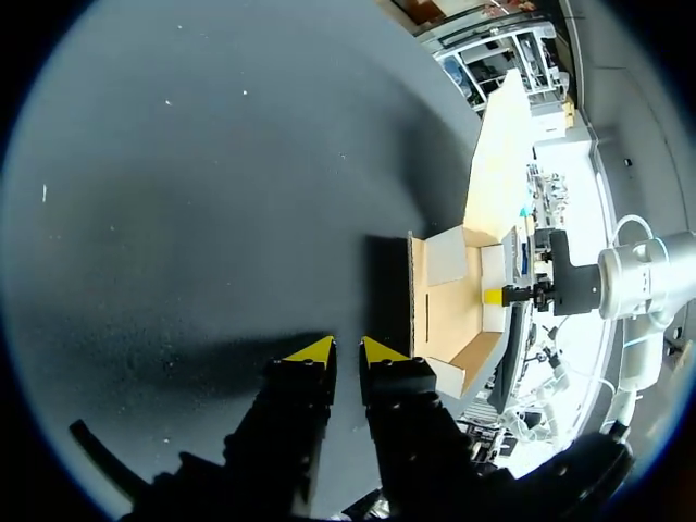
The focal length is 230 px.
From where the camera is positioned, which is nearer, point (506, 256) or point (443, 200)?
point (443, 200)

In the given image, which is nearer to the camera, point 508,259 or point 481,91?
point 508,259

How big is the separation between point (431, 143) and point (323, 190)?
0.562 ft

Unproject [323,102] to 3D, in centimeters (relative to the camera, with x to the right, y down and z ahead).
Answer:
(-1.7, -9.9, 12.4)

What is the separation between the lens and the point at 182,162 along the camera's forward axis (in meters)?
0.07

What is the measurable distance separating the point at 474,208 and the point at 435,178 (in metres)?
0.07

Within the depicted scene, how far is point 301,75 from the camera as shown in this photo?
11.3cm

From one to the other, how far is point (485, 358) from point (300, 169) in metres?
0.27

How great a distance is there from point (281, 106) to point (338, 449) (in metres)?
0.22

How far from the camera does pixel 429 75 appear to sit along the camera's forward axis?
0.27 m

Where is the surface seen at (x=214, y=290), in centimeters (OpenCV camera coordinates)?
(-5.5, 1.4, 8.1)

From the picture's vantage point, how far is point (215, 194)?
83 mm

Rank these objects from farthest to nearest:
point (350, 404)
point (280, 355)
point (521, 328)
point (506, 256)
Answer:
point (521, 328), point (506, 256), point (350, 404), point (280, 355)

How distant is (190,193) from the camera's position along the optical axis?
0.246ft

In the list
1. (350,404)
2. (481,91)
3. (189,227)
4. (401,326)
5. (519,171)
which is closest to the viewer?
(189,227)

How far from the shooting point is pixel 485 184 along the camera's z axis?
15.6cm

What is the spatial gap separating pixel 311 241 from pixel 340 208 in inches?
1.12

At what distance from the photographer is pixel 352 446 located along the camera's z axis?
123 millimetres

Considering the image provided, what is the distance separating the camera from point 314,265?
0.12 meters

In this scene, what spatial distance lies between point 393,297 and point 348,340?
4.7 centimetres

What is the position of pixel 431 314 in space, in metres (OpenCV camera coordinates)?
(0.072, 0.052, 0.189)

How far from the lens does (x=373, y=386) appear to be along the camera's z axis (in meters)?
0.07
